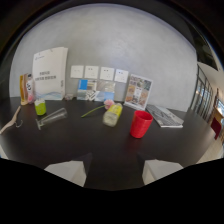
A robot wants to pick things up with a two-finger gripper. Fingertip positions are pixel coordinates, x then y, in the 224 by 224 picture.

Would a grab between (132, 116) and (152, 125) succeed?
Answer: Yes

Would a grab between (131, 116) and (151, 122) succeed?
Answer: Yes

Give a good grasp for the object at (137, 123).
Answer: [[130, 117], [152, 125]]

